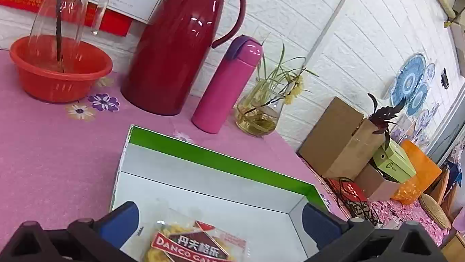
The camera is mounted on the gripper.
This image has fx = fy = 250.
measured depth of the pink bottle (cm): 43
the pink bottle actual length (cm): 20
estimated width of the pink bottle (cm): 6
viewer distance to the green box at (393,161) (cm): 86
